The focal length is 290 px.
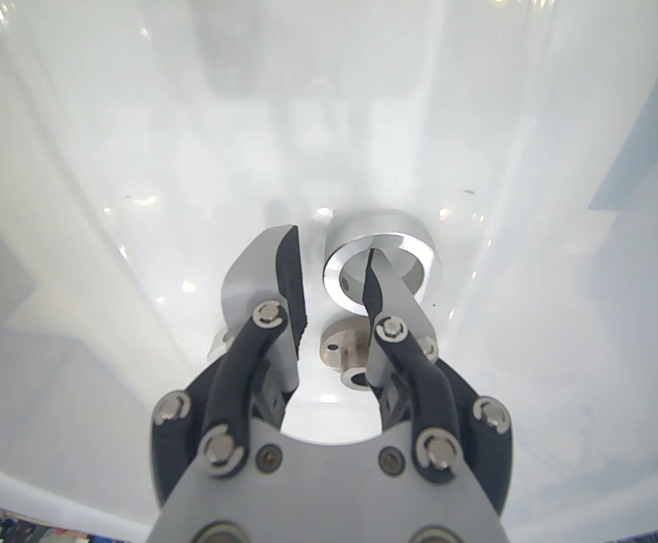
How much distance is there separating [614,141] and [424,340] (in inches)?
3.96

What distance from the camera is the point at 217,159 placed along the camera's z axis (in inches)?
4.21

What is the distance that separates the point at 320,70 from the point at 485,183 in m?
0.073

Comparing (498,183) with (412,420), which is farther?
(498,183)

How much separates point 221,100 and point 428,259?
0.098 meters

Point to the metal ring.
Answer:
[386, 223]

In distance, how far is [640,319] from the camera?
6.63 inches

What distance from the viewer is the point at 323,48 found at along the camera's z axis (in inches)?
3.22

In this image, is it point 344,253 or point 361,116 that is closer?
point 361,116

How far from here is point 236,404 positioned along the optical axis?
6.9 cm

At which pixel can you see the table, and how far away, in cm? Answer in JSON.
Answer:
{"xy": [134, 116], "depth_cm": 9.7}

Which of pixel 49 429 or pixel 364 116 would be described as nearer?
pixel 364 116

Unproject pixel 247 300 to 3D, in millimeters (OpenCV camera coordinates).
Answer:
(-26, 9, 93)

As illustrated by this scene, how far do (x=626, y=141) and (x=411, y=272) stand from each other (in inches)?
3.68

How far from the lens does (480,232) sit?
0.124 m

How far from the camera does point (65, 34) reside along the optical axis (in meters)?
0.080

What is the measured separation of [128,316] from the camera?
177 mm

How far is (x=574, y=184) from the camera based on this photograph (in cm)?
10.7

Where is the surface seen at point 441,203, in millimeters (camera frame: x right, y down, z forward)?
(46, -28, 116)
